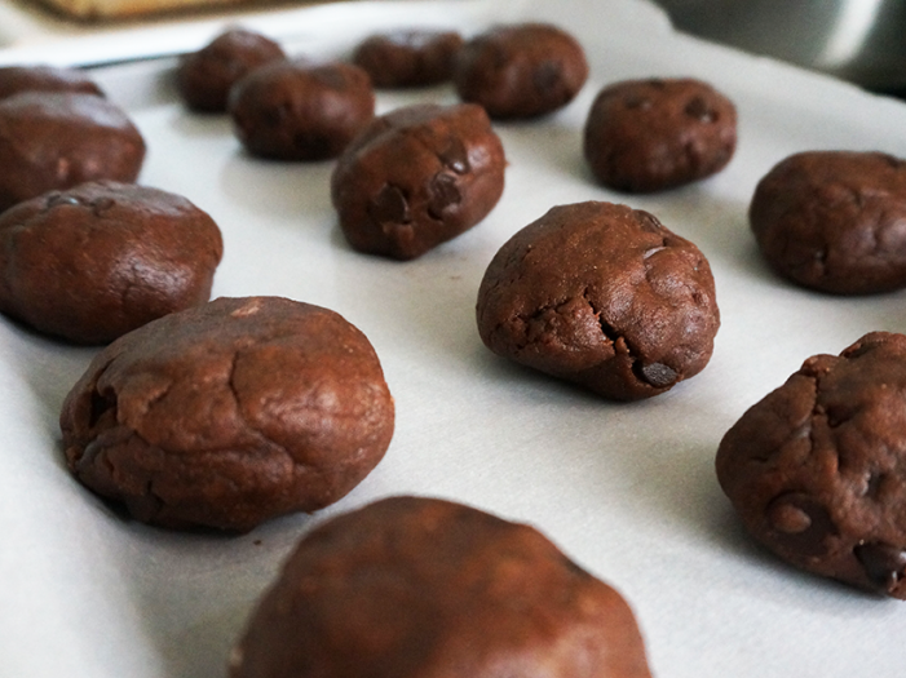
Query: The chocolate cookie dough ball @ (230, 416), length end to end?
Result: 0.046m.
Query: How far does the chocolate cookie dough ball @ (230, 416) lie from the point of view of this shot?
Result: 0.158m.
